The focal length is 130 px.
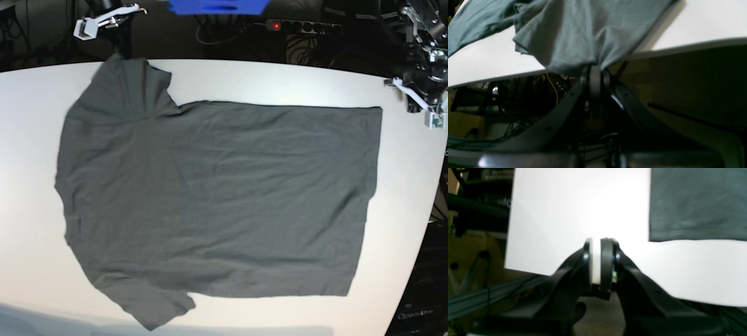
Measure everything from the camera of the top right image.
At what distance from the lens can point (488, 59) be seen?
0.604 ft

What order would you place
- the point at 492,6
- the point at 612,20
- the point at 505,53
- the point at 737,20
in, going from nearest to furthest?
the point at 737,20, the point at 612,20, the point at 505,53, the point at 492,6

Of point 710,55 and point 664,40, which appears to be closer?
point 664,40

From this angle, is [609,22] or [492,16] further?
[492,16]

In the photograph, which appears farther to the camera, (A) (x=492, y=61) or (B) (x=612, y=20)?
(A) (x=492, y=61)

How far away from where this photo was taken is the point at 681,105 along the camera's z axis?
65.7 cm

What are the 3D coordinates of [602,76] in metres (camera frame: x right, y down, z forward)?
(0.004, -0.006, 0.096)

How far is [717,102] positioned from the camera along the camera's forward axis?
0.60 m

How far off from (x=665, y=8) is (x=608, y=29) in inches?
1.79

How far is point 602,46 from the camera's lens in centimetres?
10.7

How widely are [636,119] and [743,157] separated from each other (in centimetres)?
79.5

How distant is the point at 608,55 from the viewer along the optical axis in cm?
10.1

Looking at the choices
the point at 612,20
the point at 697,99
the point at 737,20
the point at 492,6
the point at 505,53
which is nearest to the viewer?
the point at 737,20

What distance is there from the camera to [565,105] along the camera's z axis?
0.07m

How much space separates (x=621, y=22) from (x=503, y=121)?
1.36 m

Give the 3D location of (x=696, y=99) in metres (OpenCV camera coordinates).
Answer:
(0.496, 0.077, 0.639)

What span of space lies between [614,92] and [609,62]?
28 mm

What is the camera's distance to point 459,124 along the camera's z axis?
1026mm

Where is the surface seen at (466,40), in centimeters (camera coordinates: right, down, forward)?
(-24.8, -8.3, 23.6)

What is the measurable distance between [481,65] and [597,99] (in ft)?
0.66

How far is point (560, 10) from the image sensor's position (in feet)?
0.46

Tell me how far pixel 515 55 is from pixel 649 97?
702 millimetres

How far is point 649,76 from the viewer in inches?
30.09
